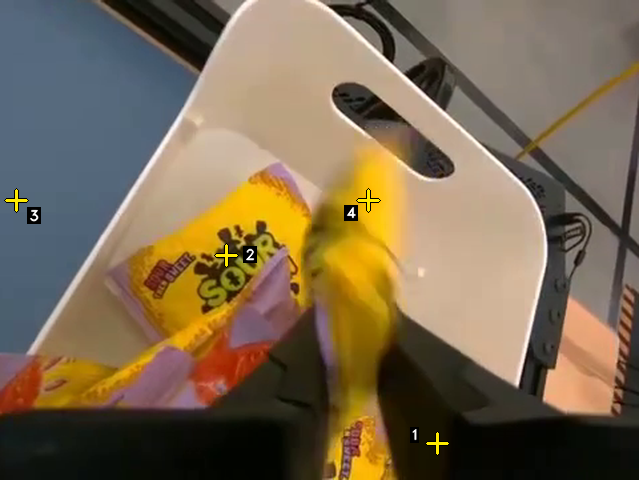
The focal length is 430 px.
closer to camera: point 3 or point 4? point 4
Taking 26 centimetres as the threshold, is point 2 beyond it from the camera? no
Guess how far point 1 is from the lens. 6 centimetres
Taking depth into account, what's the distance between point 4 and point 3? 13 centimetres
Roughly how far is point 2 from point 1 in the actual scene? 9 centimetres
